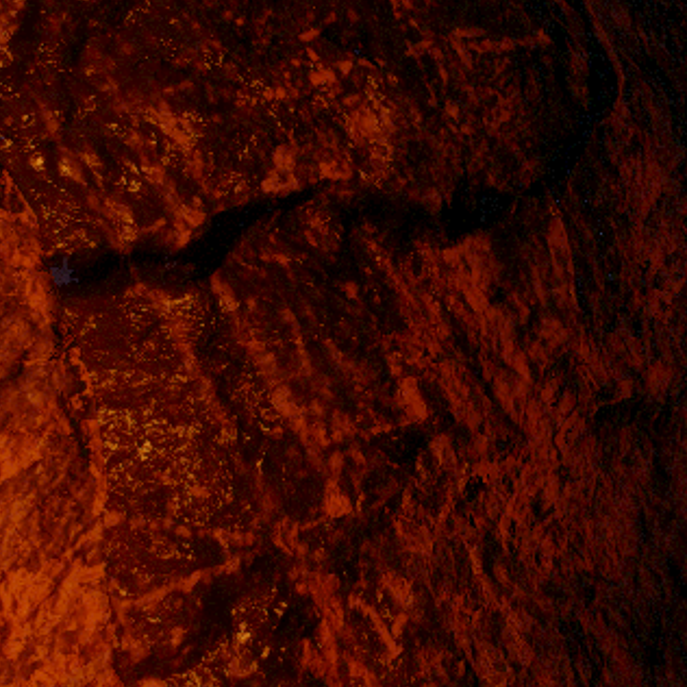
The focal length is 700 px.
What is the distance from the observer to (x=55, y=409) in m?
1.28

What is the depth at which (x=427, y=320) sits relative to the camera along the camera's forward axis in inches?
57.6

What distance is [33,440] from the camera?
4.14ft

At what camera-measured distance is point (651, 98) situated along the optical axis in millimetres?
1847

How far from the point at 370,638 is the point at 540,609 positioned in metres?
0.42

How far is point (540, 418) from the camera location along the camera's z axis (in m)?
1.60

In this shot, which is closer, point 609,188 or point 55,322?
point 55,322

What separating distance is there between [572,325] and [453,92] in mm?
623

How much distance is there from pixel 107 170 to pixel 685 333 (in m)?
1.52

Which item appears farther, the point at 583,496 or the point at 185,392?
the point at 583,496

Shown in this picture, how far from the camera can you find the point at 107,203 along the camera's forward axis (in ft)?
4.38

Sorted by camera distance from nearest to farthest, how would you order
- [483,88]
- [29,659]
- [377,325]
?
[29,659]
[377,325]
[483,88]

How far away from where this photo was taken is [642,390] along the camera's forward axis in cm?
178

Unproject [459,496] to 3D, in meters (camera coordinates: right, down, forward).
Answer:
(0.25, 0.32, 1.49)

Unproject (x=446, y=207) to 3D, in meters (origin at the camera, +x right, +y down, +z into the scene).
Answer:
(0.23, -0.30, 1.49)

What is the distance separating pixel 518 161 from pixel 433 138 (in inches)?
8.9

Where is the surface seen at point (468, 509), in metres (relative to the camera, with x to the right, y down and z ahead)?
(0.27, 0.35, 1.50)

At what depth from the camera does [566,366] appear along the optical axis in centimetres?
163

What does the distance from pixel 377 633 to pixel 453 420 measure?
426 mm

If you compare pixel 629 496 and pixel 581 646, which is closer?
pixel 581 646

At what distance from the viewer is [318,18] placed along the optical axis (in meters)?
1.42

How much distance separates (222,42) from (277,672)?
1.17 metres

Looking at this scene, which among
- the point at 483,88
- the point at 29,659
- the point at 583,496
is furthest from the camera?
the point at 583,496
